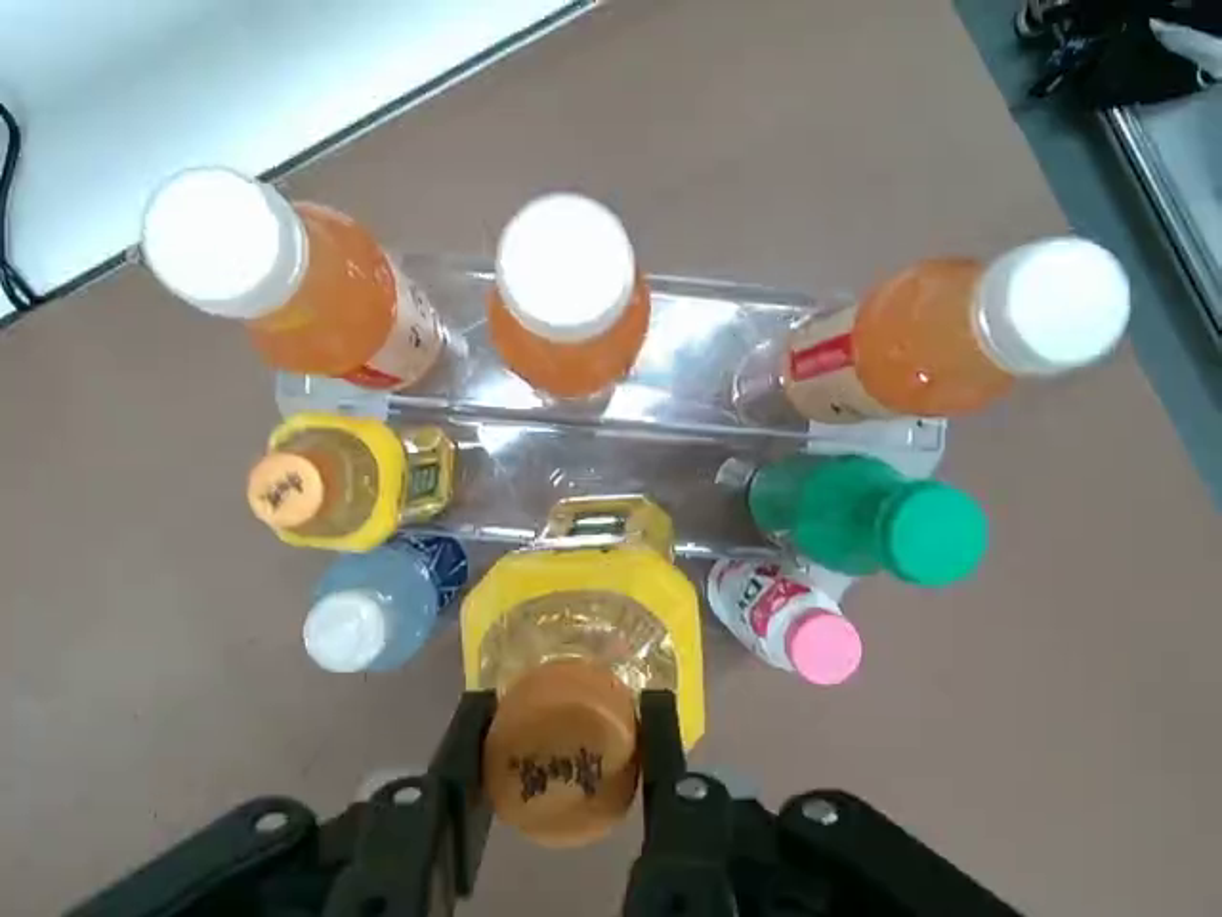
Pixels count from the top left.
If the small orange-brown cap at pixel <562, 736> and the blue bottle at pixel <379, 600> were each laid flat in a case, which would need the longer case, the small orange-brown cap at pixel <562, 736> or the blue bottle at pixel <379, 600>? the blue bottle
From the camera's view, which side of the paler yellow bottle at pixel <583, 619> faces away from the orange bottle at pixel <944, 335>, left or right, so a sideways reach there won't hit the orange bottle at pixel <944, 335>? left
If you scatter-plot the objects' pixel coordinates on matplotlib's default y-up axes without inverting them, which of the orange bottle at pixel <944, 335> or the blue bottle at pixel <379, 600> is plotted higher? the blue bottle
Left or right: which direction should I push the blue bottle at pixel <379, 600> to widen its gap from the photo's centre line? left
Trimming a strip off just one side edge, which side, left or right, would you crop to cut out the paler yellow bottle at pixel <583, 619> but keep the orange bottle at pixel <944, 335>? left
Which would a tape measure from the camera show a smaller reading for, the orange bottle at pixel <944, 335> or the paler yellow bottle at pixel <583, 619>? the paler yellow bottle
